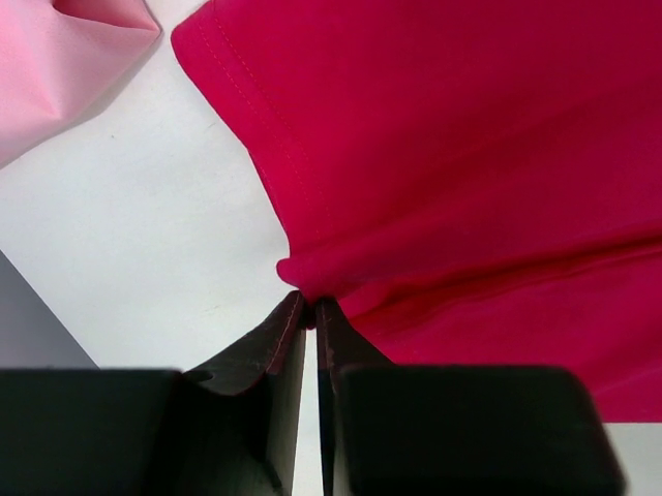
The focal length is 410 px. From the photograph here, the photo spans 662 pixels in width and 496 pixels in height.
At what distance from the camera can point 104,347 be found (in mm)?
286

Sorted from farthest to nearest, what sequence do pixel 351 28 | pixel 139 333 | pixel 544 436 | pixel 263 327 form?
pixel 139 333, pixel 351 28, pixel 263 327, pixel 544 436

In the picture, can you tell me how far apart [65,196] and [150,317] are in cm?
8.6

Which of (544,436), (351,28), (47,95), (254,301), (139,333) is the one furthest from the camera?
(139,333)

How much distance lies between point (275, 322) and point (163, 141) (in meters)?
0.118

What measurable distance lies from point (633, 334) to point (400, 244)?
9.8 cm

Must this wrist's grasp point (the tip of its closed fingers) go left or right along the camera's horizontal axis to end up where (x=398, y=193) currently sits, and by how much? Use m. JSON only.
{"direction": "right", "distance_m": 0.034}

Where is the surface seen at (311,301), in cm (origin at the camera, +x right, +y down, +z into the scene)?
(-0.6, 1.9, 16.8)

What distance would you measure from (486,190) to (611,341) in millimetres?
80

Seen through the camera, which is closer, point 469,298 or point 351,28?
point 351,28

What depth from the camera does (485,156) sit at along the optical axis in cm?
14.8

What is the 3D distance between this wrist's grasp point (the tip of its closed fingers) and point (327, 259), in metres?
0.026

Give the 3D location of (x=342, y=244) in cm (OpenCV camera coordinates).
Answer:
(0.7, -0.4, 17.0)

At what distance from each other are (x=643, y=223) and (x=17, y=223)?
1.058ft

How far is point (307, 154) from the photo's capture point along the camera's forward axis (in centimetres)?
16.2

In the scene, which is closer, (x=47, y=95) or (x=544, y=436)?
(x=544, y=436)

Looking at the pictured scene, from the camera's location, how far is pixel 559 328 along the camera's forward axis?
160 millimetres

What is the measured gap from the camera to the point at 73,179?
0.215m

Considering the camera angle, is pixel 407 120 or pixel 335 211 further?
pixel 335 211

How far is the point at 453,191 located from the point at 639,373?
0.107 m

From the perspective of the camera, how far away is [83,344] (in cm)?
29.3

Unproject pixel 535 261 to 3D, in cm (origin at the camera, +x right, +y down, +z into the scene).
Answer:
(8.2, 0.3, 15.9)

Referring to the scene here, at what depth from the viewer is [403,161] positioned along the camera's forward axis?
0.156 m

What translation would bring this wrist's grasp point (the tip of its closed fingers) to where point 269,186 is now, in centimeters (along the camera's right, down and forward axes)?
(-1.9, -4.6, 2.5)

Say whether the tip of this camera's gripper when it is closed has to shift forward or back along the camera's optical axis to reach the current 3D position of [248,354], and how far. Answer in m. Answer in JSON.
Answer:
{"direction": "back", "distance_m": 0.060}

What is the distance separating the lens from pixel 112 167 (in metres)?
0.204

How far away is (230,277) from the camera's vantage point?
0.217 m
